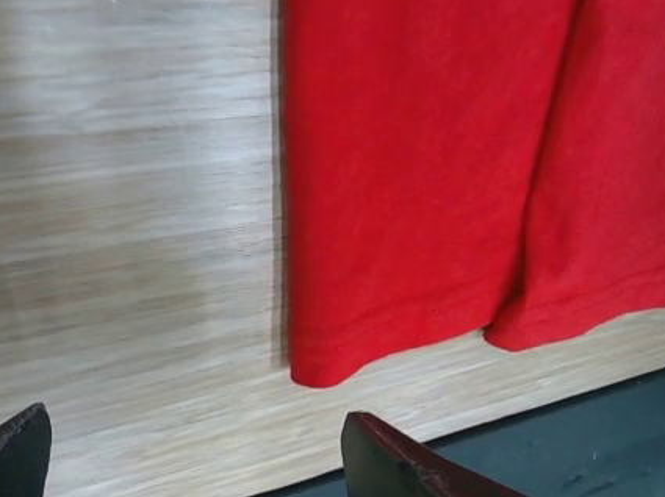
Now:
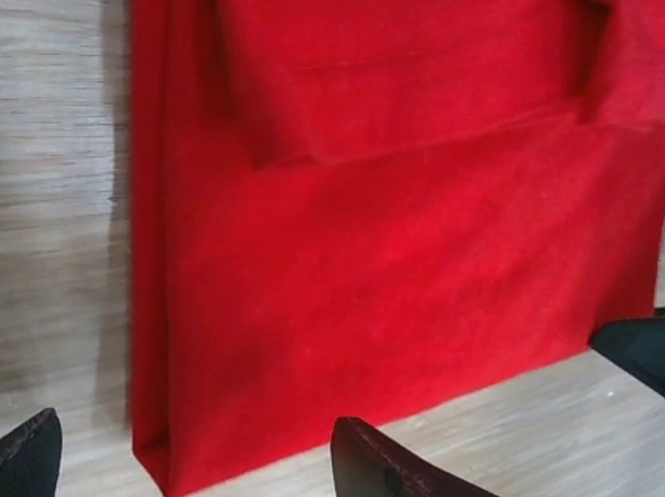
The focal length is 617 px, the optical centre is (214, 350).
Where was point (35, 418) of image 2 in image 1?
on the gripper
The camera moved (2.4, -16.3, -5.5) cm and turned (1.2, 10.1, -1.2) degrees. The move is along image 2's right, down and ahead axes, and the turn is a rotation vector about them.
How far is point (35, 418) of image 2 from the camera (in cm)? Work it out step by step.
In image 1: it moves with the camera, so can't triangulate
Depth ≈ 13.8 cm
